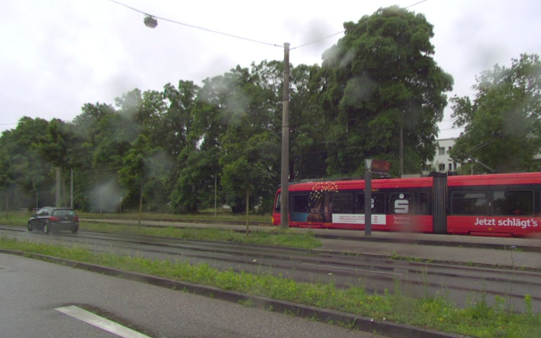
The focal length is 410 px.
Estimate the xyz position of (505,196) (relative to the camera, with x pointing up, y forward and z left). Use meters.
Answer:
(-1.45, 21.25, -12.71)

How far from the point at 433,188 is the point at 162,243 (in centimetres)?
1514

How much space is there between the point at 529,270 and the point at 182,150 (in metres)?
50.5

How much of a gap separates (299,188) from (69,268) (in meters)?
19.4

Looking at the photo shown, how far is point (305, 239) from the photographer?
16875 millimetres

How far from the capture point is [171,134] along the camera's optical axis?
5719 centimetres

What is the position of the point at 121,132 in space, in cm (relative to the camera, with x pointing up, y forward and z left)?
(513, 6180, 2152)

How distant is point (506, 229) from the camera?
1895cm

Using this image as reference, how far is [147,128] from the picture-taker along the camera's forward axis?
6444cm

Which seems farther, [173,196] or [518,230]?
[173,196]

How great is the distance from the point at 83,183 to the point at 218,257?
60.5m

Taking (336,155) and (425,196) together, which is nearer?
(425,196)

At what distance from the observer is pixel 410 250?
14.3 metres

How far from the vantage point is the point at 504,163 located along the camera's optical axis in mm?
40911

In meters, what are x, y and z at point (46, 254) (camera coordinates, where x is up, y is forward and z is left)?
(-2.36, 11.88, 6.24)

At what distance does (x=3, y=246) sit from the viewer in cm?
1418

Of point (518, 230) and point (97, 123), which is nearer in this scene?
point (518, 230)

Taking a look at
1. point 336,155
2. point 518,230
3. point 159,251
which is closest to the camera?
point 159,251

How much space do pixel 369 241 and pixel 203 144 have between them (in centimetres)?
4620

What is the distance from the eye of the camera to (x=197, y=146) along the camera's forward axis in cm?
5287

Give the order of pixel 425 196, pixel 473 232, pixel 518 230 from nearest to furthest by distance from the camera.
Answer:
1. pixel 518 230
2. pixel 473 232
3. pixel 425 196

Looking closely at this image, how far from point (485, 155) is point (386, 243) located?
30584 mm

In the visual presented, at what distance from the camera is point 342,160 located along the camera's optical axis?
1468 inches
